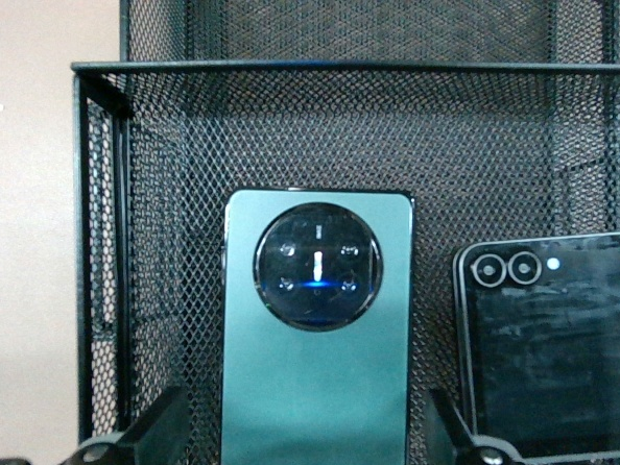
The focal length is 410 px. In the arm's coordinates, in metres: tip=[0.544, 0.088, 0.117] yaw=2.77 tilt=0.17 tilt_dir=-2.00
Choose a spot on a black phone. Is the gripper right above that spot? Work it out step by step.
Black phone: pixel (559, 362)
Spot straight below the gripper: (310, 398)
Offset right in the image ≈ 0.092 m
Offset up in the image ≈ 0.017 m
Image right, in the arm's axes = (cos(yaw), sin(yaw)) = (cos(2.77), sin(2.77)) = (-0.932, 0.363)
Image up, in the arm's axes = (-sin(yaw), cos(yaw)) = (-0.363, -0.932)
Move = offset right × image right + offset up × image up = 0.092 × (-0.932, 0.363) + 0.017 × (-0.363, -0.932) = (-0.092, 0.018) m
Goal = tip + move = (0.544, 0.088) + (-0.092, 0.018) = (0.452, 0.106) m
Distance to move = √((-0.092)² + 0.018²) = 0.094 m
Lined up (within 0.02 m)? 0.094 ≥ 0.02, so no
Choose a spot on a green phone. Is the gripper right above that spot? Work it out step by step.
Green phone: pixel (316, 339)
Spot straight below the gripper: (310, 398)
Offset right in the image ≈ 0.003 m
Offset up in the image ≈ 0.027 m
Image right, in the arm's axes = (cos(yaw), sin(yaw)) = (cos(2.77), sin(2.77)) = (-0.932, 0.363)
Image up, in the arm's axes = (-sin(yaw), cos(yaw)) = (-0.363, -0.932)
Move = offset right × image right + offset up × image up = 0.003 × (-0.932, 0.363) + 0.027 × (-0.363, -0.932) = (-0.013, -0.024) m
Goal = tip + move = (0.544, 0.088) + (-0.013, -0.024) = (0.531, 0.064) m
Distance to move = √((-0.013)² + (-0.024)²) = 0.027 m
Lined up (within 0.02 m)? 0.027 ≥ 0.02, so no
